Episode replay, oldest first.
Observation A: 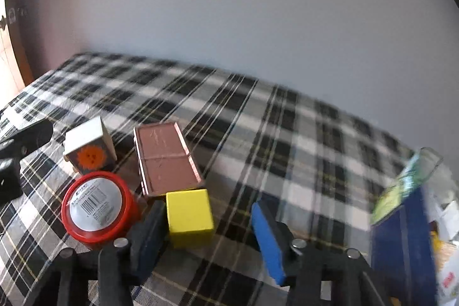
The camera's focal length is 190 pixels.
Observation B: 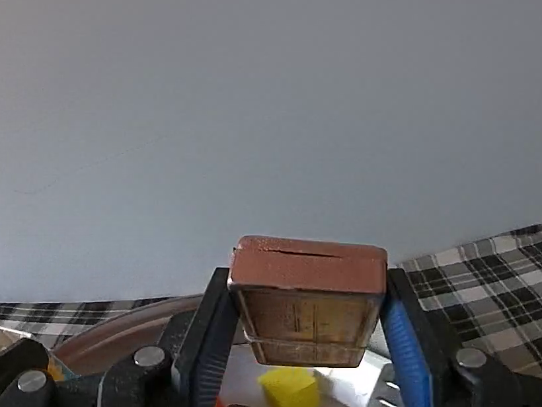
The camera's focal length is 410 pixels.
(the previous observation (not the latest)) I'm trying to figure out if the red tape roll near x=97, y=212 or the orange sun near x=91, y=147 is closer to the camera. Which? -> The red tape roll.
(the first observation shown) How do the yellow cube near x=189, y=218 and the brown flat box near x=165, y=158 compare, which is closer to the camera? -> The yellow cube.
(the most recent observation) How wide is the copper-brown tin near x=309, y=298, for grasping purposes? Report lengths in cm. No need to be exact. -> About 4 cm.
